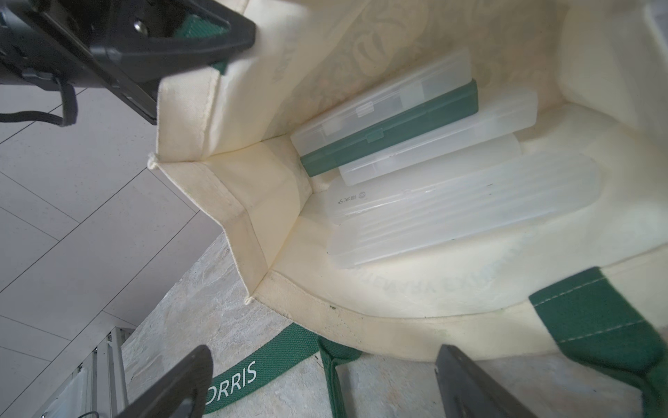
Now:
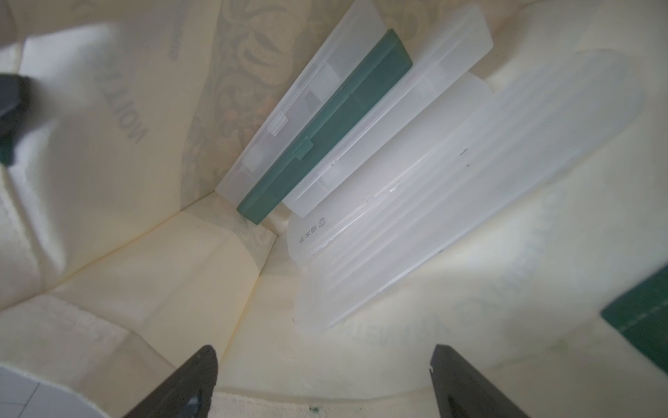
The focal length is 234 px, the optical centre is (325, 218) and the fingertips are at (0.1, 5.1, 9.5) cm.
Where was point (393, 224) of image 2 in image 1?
[421, 214]
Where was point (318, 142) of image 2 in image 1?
[387, 135]
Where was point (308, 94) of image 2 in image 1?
[397, 98]
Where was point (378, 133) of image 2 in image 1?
[433, 148]
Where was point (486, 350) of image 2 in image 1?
[455, 306]
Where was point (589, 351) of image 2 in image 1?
[515, 315]
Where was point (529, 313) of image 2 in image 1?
[489, 292]
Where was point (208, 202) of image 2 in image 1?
[278, 143]
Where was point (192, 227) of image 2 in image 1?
[268, 157]
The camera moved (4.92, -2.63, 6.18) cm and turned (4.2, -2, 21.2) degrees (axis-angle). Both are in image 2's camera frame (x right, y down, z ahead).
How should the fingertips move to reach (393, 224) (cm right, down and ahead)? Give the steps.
Same point in image 1: (421, 214)
Lens distortion: small
Corrected for the turn = (421, 214) rotated by (-4.2, 2, -21.2) degrees = (425, 194)
Parallax in x = 425 − 393 = 32 px
Pixels from centre = 425 − 325 = 100 px
Depth = (focal length × move right − pixels from centre × move ahead) / parallax = (234 × 4.92 − 100 × 6.18) / 32 = (1151.28 − 618) / 32 = 533.28 / 32 = 16.7 cm
Right of the camera = (x − centre x) × depth / focal length = (393 − 325) × 16.7 / 234 = 4.9 cm
Down from the camera = (y − centre y) × depth / focal length = (224 − 218) × 16.7 / 234 = 0.4 cm
Offset = (right, down, depth) − fingertips = (4.9, 0.4, 16.7) − (0.1, 5.1, 9.5) = (4.8, -4.7, 7.2) cm
Is that point where the fingertips would close? no
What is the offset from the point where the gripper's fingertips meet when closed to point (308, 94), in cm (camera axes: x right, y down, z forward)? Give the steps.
Same point in image 1: (397, 98)
Lens distortion: small, but non-square pixels can throw off triangulation
Depth ≈ 17.3 cm
Right of the camera ≈ -1.2 cm
Down from the camera ≈ -8.5 cm
Offset = (right, down, depth) − fingertips = (-1.2, -8.5, 17.3) − (0.1, 5.1, 9.5) = (-1.3, -13.6, 7.8) cm
Is that point where the fingertips would close? no
